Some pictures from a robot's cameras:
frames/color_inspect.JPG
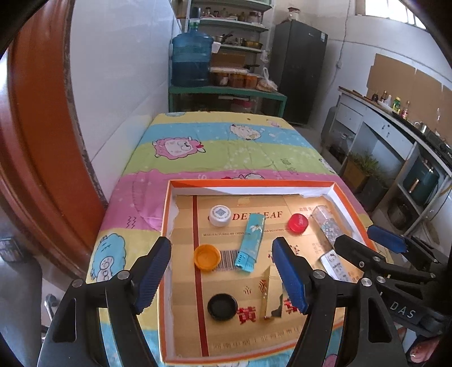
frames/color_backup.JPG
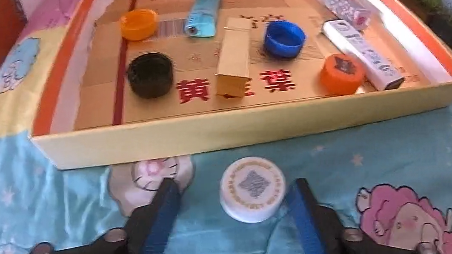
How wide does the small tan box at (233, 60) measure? 0.7 inches
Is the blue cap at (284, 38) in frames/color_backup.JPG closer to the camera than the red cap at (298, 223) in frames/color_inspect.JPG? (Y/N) Y
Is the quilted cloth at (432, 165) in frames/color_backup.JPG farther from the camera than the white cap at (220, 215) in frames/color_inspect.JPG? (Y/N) N
